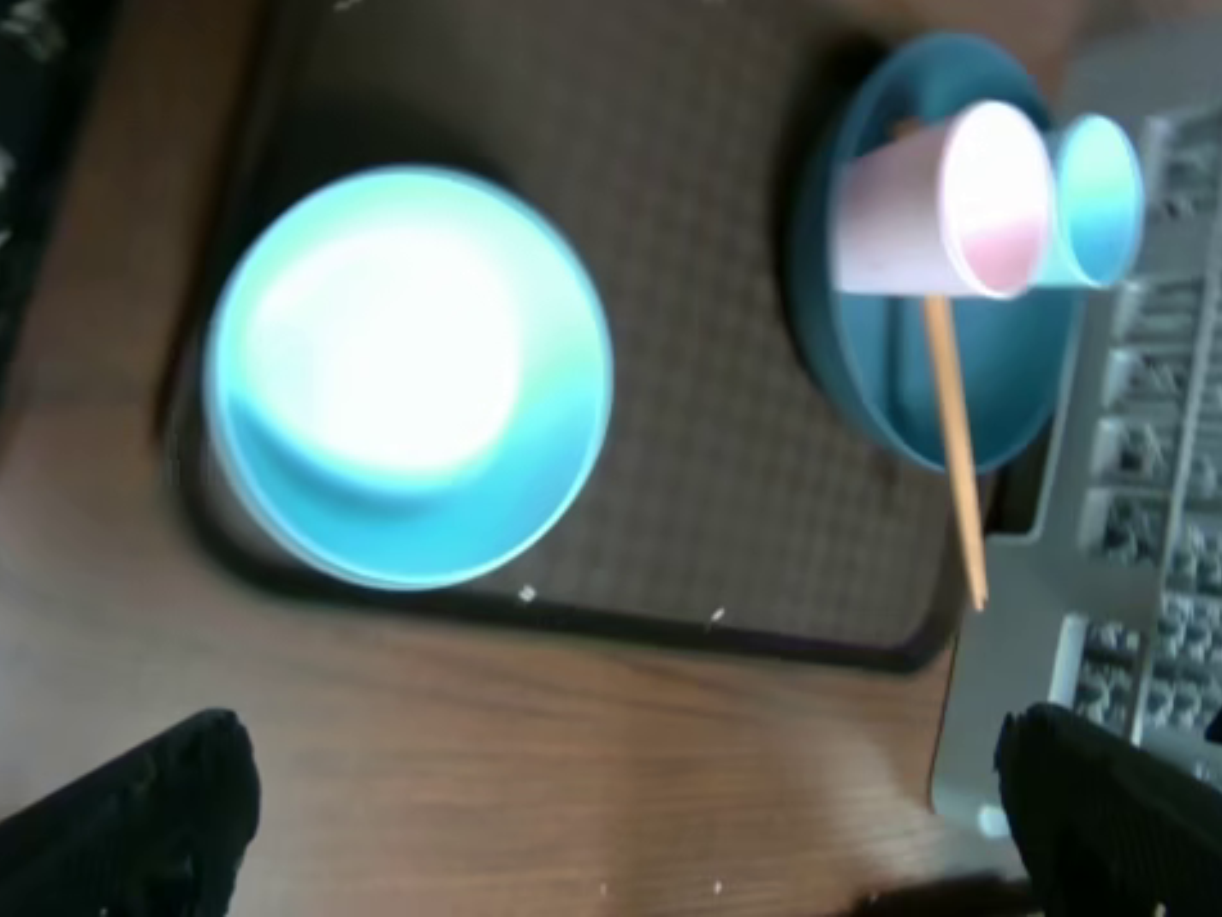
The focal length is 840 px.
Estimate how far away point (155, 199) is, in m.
0.239
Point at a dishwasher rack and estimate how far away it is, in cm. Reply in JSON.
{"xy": [1195, 348], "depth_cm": 42.8}
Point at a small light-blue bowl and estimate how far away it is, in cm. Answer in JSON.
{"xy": [453, 301], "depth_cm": 28.2}
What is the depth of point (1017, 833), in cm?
9.1
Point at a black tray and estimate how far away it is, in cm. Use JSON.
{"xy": [750, 535], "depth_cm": 38.3}
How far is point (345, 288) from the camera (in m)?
0.265
